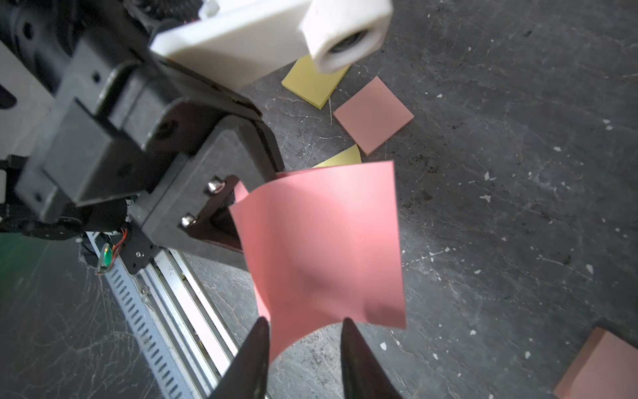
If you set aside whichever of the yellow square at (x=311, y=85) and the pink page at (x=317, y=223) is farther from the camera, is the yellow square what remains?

no

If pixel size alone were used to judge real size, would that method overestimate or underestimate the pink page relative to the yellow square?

overestimate

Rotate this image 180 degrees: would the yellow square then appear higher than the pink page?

no

